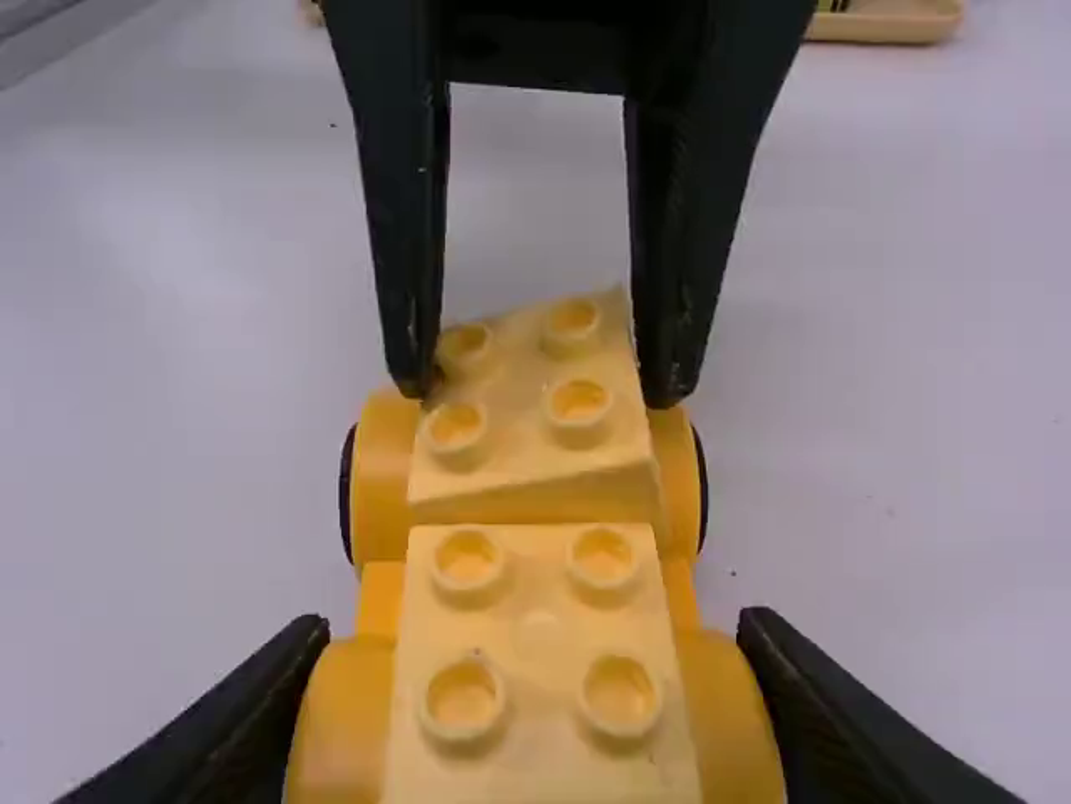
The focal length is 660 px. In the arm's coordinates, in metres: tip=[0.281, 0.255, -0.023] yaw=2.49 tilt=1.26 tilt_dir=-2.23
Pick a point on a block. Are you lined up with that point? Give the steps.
Block: at (536, 650)
Where the gripper would land if lowered vertically: (542, 650)
Error right in the picture ≈ -0.001 m
Error up in the picture ≈ -0.011 m
Picture right, in the arm's axes = (cos(yaw), sin(yaw)) = (cos(2.49), sin(2.49)) = (-0.795, 0.606)
Picture up, in the arm's axes = (-sin(yaw), cos(yaw)) = (-0.606, -0.795)
Move = error right × picture right + error up × picture up = -0.001 × (-0.795, 0.606) + (-0.011) × (-0.606, -0.795) = (0.007, 0.008) m
New position = tip + move = (0.281, 0.255) + (0.007, 0.008) = (0.288, 0.263) m
Length of the move = √(0.007² + 0.008²) = 0.011 m
Lined up (within 0.02 m)? 0.011 < 0.02, so yes
